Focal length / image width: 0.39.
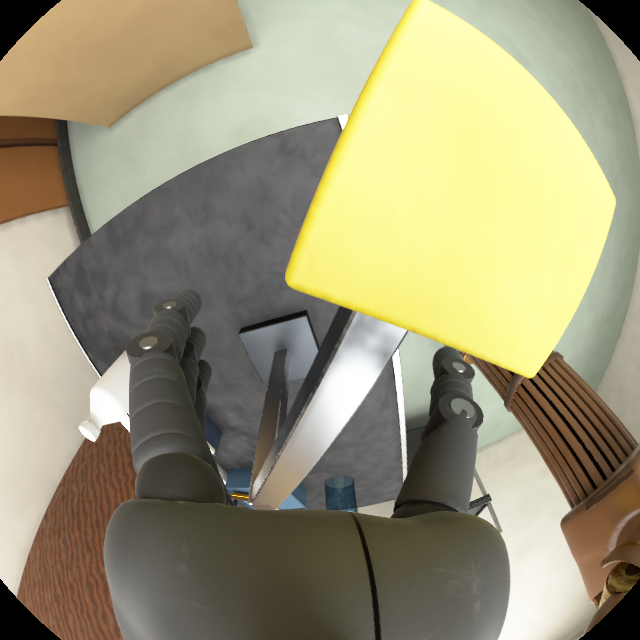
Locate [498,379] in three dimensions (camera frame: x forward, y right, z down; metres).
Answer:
(0.712, 0.640, 0.213)

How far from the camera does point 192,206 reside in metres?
0.262

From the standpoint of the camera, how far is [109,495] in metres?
0.430

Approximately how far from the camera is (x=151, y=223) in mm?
266

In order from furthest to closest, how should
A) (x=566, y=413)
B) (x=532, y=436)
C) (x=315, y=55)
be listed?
(x=315, y=55), (x=532, y=436), (x=566, y=413)

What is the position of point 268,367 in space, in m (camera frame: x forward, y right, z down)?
(0.353, -0.075, 0.069)

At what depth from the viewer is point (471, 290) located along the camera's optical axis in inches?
1.45

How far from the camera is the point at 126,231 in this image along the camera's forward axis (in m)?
0.266

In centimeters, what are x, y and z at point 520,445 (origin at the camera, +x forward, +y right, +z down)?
(190.6, 227.6, 142.5)

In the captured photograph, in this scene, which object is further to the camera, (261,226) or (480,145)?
(261,226)

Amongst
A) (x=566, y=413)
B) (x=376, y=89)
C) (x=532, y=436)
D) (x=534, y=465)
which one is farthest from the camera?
(x=534, y=465)

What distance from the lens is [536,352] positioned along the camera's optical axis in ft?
0.146

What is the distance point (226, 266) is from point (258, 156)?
145 mm

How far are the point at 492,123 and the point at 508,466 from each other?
3.104 metres

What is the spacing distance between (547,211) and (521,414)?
34.12 inches

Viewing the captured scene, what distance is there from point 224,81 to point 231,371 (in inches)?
50.18

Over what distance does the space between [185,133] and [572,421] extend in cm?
180.4

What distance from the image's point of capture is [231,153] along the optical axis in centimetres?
23.6

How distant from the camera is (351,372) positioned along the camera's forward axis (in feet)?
0.289

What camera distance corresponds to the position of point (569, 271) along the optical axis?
1.37 inches

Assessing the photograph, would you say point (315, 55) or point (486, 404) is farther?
point (486, 404)

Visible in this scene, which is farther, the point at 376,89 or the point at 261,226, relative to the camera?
the point at 261,226

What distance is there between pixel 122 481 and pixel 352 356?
896 millimetres
